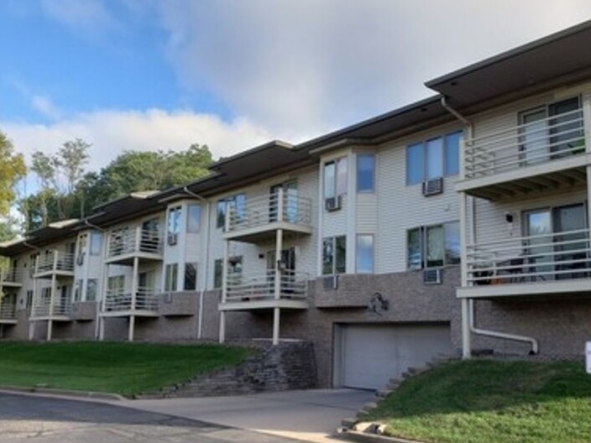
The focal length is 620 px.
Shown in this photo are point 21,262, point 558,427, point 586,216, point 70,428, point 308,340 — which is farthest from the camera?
point 21,262

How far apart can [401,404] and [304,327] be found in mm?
10705

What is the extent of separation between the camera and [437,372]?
46.4ft

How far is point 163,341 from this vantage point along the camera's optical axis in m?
28.4

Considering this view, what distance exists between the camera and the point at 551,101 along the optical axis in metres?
16.3

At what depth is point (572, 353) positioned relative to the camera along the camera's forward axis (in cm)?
1439

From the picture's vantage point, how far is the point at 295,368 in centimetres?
2158

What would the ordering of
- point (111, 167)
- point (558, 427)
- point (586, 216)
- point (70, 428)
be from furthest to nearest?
point (111, 167) → point (586, 216) → point (70, 428) → point (558, 427)

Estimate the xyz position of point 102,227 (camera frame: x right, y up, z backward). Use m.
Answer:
(-11.87, -0.41, -38.90)

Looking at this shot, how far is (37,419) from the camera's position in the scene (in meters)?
13.0

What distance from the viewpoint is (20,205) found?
7138cm

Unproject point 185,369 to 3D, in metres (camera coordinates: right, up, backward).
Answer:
(-3.65, -4.92, -20.57)

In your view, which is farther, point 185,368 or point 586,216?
point 185,368

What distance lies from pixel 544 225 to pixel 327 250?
7964 mm

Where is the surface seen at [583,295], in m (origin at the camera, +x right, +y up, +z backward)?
(6.75, -1.74, -14.23)

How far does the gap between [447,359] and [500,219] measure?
4.30 metres

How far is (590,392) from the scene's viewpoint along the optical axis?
10782 mm

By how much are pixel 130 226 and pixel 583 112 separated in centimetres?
2760

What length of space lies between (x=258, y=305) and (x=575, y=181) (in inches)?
471

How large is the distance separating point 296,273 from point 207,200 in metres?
7.80

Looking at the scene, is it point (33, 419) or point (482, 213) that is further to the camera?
point (482, 213)

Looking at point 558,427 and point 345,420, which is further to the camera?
point 345,420

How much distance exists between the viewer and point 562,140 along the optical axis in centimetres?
1571
